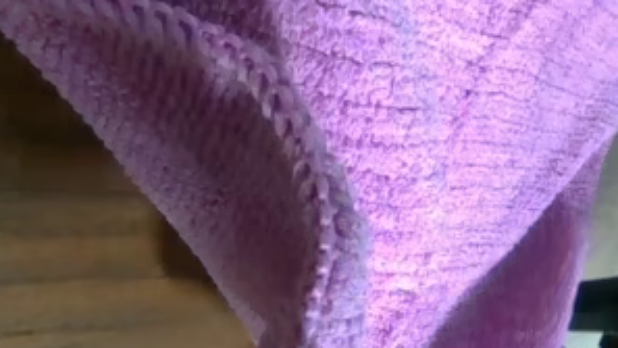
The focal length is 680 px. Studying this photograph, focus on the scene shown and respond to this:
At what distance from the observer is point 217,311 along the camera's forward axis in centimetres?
15.5

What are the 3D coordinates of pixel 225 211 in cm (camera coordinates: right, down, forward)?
(-1.3, 0.6, 10.8)

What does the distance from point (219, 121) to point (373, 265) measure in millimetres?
88

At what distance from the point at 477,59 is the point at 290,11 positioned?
3.32 inches

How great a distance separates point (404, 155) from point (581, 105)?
128 mm

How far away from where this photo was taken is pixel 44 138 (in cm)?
10.1

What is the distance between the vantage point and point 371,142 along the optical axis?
5.83 inches

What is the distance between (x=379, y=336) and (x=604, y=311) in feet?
0.442

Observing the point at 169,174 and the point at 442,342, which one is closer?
the point at 169,174

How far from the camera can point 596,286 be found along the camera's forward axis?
304 millimetres

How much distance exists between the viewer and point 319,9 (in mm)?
122

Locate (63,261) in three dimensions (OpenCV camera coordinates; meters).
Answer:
(-0.042, 0.015, 0.114)

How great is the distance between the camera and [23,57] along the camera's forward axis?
0.306 ft

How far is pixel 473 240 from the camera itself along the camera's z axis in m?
0.236

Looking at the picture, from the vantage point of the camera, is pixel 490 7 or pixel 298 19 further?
pixel 490 7

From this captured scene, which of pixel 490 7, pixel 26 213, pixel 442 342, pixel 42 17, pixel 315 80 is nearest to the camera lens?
pixel 42 17

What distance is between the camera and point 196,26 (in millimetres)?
93

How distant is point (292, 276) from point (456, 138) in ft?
0.357

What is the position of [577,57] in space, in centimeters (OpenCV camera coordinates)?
(9.1, -3.9, 23.6)

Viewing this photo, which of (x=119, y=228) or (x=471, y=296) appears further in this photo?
(x=471, y=296)

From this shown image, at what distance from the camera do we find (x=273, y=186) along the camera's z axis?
3.95 inches

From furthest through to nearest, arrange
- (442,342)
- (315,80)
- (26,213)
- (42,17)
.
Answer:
(442,342)
(315,80)
(26,213)
(42,17)

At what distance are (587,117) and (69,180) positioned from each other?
0.716ft
